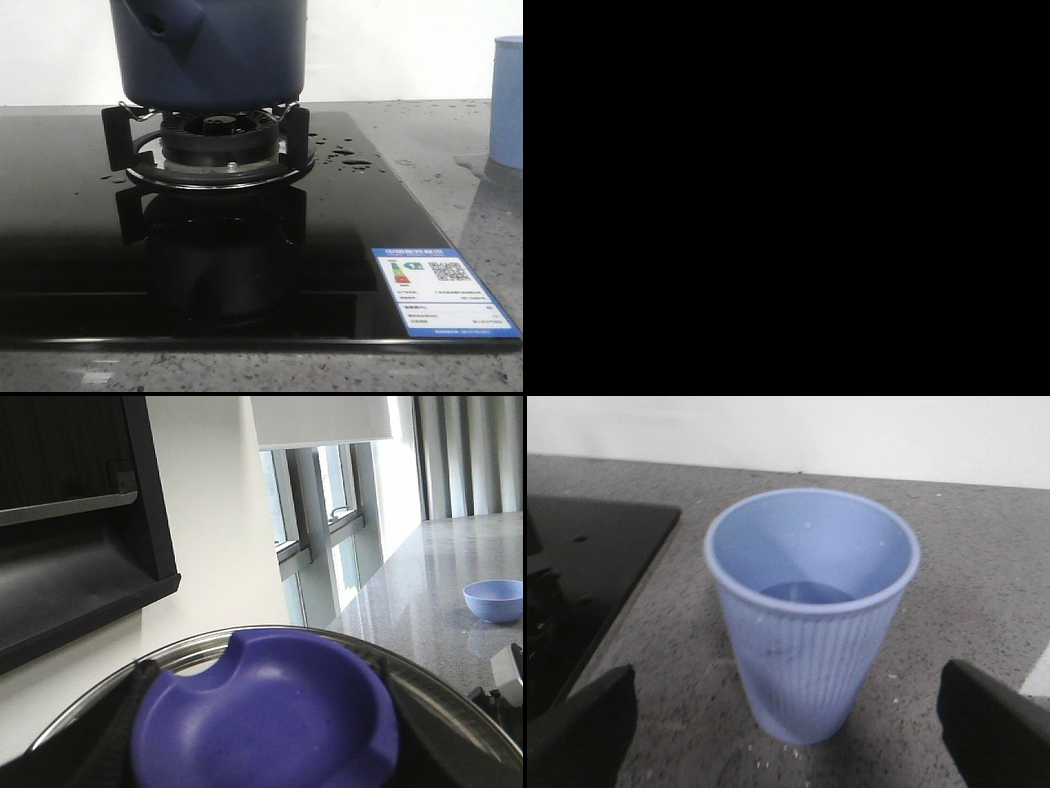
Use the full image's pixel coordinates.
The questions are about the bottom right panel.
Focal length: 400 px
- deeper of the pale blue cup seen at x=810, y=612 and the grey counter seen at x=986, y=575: The grey counter
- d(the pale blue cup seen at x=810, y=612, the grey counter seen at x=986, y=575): 0.25 metres
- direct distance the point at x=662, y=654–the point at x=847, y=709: 0.12 metres
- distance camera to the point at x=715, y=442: 0.43 metres
